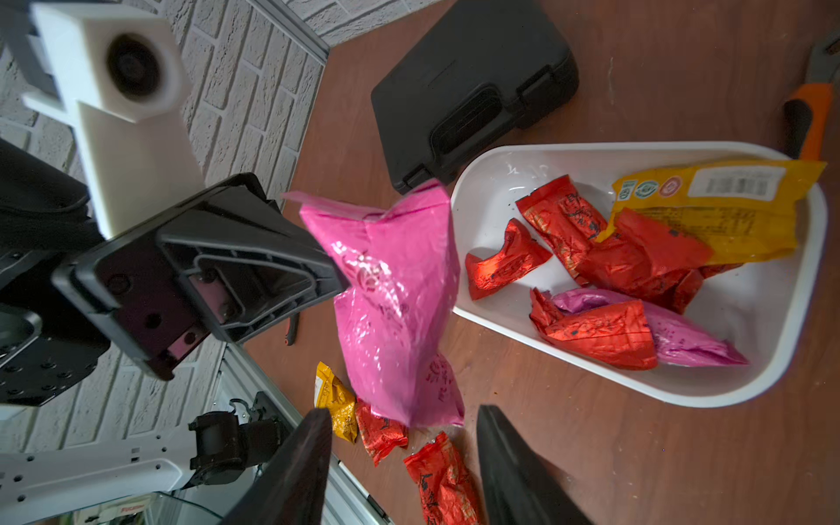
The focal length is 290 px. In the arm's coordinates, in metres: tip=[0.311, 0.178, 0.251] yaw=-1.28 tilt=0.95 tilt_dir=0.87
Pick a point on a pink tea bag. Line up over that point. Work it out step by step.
Pink tea bag: at (392, 250)
Spot straight below the gripper: (562, 377)
Offset right in the image ~ 0.005 m (measured in the arm's xy plane; from this camera angle, the point appears left of the landing spot)
Offset up in the image ~ 0.051 m
Image right, in the arm's axes = (cos(yaw), sin(yaw)) = (cos(-1.28), sin(-1.28)) = (0.287, -0.958)
Image up, in the arm's axes = (-sin(yaw), cos(yaw)) = (0.958, 0.287)
Move = offset right * image right + offset up * image up = 0.005 * (0.287, -0.958) + 0.051 * (0.958, 0.287) = (0.050, 0.010) m
Target = tip + move = (0.311, 0.178) + (0.050, 0.010) = (0.361, 0.188) m
Length of the move = sqrt(0.050**2 + 0.010**2) = 0.051 m
Lined up before the move (within 0.02 m)? 0.051 >= 0.02, so no
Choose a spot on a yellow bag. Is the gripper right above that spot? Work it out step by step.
Yellow bag: at (727, 203)
Spot straight below the gripper: (562, 377)
Offset right in the image ~ 0.119 m
Offset up in the image ~ 0.102 m
Image right, in the arm's axes = (cos(yaw), sin(yaw)) = (cos(-1.28), sin(-1.28)) = (0.287, -0.958)
Image up, in the arm's axes = (-sin(yaw), cos(yaw)) = (0.958, 0.287)
Move = offset right * image right + offset up * image up = 0.119 * (0.287, -0.958) + 0.102 * (0.958, 0.287) = (0.132, -0.085) m
Target = tip + move = (0.311, 0.178) + (0.132, -0.085) = (0.443, 0.093) m
Length of the move = sqrt(0.132**2 + (-0.085)**2) = 0.157 m
Lined up (within 0.02 m)? 0.157 >= 0.02, so no
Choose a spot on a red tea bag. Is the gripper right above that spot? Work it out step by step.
Red tea bag: at (520, 256)
Spot straight below the gripper: (562, 377)
Offset right in the image ~ -0.017 m
Offset up in the image ~ 0.107 m
Image right, in the arm's axes = (cos(yaw), sin(yaw)) = (cos(-1.28), sin(-1.28)) = (0.287, -0.958)
Image up, in the arm's axes = (-sin(yaw), cos(yaw)) = (0.958, 0.287)
Move = offset right * image right + offset up * image up = -0.017 * (0.287, -0.958) + 0.107 * (0.958, 0.287) = (0.098, 0.047) m
Target = tip + move = (0.311, 0.178) + (0.098, 0.047) = (0.409, 0.225) m
Length of the move = sqrt(0.098**2 + 0.047**2) = 0.109 m
Lined up (within 0.02 m)? 0.109 >= 0.02, so no
